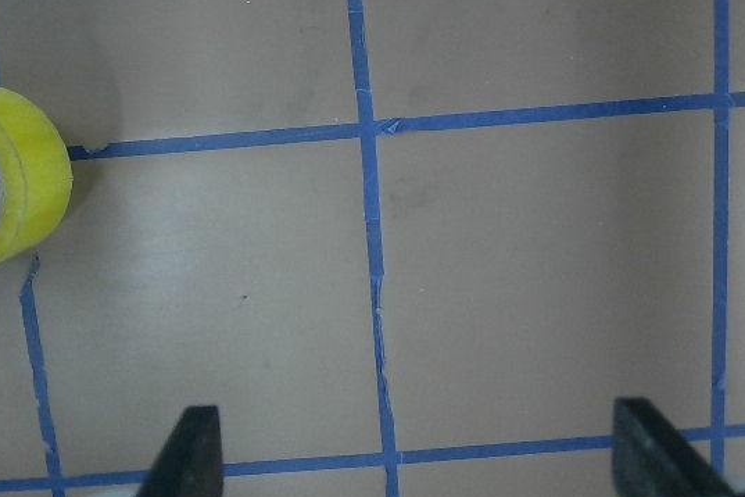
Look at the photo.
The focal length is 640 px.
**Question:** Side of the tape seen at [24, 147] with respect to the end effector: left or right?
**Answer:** Easy: left.

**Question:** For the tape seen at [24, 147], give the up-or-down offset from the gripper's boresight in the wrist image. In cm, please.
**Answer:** Should be 5.9 cm up.

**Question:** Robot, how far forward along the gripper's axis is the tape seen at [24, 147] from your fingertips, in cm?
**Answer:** Roughly 21.9 cm.

